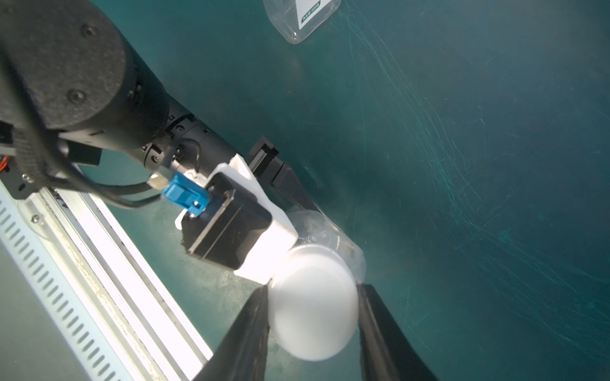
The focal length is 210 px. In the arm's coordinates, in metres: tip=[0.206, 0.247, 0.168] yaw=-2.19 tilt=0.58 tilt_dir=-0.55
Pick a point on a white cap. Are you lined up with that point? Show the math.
White cap: pixel (312, 303)
Where the gripper would land: (306, 300)
Gap right in the image ≈ 0.003 m
Gap up in the image ≈ 0.002 m
Image right, in the arm's axes = (cos(yaw), sin(yaw)) = (cos(-2.19), sin(-2.19)) = (-0.580, -0.814)
Image up, in the arm's axes = (-sin(yaw), cos(yaw)) = (0.814, -0.580)
Move = gap right × image right + gap up × image up = 0.003 × (-0.580, -0.814) + 0.002 × (0.814, -0.580) = (0.000, -0.004) m
Goal = tip + move = (0.206, 0.247) + (0.000, -0.004) = (0.206, 0.243) m
Distance to move = √(0.000² + (-0.004)²) = 0.004 m
Lined up (within 0.02 m)? 0.004 < 0.02, so yes
